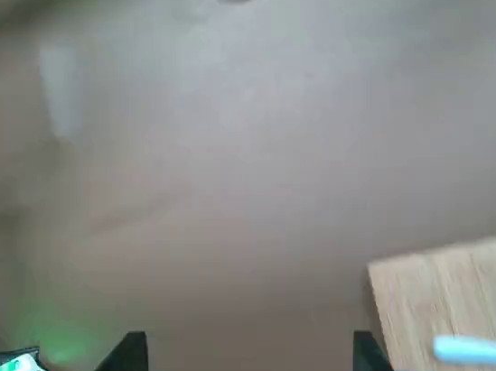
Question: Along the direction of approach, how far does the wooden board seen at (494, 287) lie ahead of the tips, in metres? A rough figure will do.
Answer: I'd say 0.21 m.

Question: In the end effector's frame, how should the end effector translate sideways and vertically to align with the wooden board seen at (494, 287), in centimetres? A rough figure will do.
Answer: The gripper should go 24 cm to the right and 5 cm down.

